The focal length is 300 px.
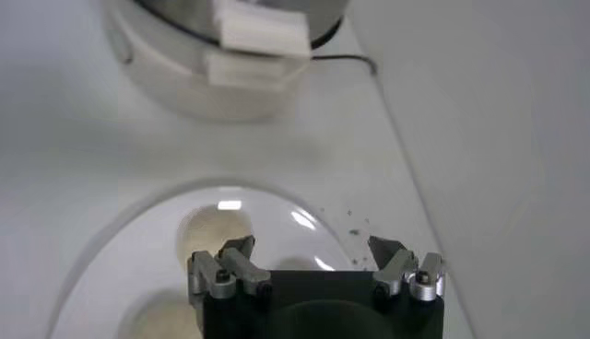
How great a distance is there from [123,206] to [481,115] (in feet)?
1.60

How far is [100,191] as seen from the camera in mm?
334

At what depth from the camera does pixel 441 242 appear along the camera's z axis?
0.47 meters

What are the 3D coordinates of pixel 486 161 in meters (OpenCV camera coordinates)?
(0.270, -0.013, 0.431)

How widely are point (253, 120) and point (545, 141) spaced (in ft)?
1.21

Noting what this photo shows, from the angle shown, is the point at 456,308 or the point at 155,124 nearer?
the point at 155,124

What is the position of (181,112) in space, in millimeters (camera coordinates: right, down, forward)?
(-154, -76, 396)

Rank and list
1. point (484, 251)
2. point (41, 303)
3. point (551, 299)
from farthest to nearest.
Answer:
point (484, 251), point (551, 299), point (41, 303)

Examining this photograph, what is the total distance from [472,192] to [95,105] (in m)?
0.53

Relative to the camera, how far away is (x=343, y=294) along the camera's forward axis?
0.487 feet

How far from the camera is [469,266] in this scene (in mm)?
455

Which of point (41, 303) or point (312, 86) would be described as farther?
point (312, 86)

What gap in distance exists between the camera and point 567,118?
34.0 centimetres

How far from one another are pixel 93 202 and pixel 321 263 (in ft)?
0.90

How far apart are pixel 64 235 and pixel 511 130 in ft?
1.79

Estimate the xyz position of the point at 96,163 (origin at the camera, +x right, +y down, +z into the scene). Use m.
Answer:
(-0.231, -0.008, 0.342)

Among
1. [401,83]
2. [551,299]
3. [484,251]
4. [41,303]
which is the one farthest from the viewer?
[401,83]

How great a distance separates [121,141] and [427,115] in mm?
459

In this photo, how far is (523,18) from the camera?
383 mm

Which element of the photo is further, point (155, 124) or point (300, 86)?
point (300, 86)

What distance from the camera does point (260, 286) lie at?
0.475 feet

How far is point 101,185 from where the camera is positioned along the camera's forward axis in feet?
1.10

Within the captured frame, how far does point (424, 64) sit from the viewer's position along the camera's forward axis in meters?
0.50
